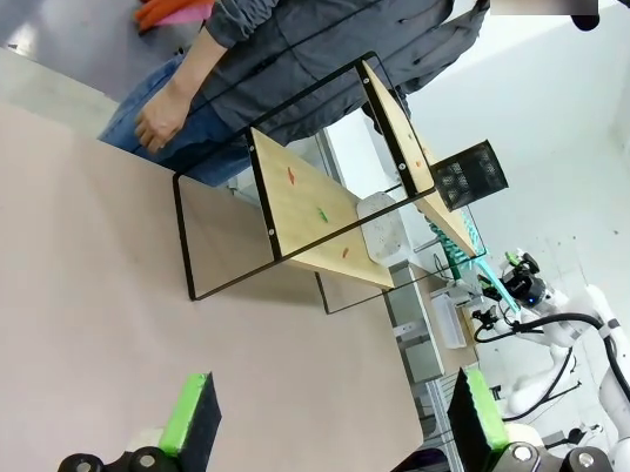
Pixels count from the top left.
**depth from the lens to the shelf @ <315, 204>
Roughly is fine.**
It's roughly 67 cm from the lens.

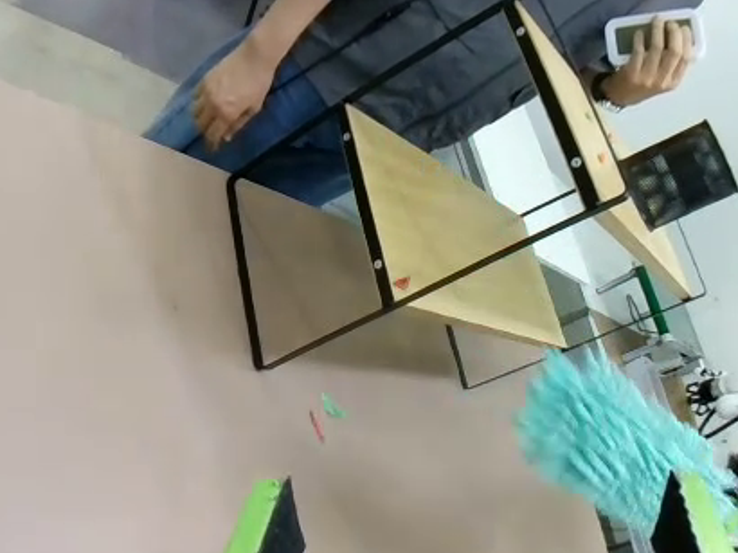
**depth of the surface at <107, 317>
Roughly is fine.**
It's roughly 50 cm from the lens.

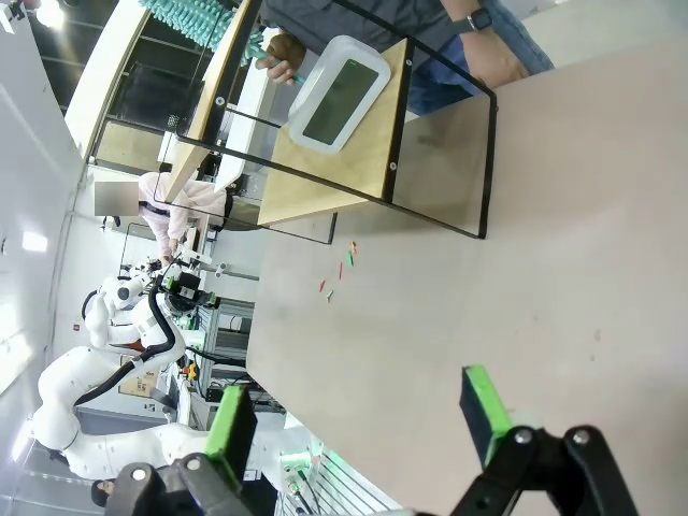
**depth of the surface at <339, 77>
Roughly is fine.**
It's roughly 43 cm from the lens.

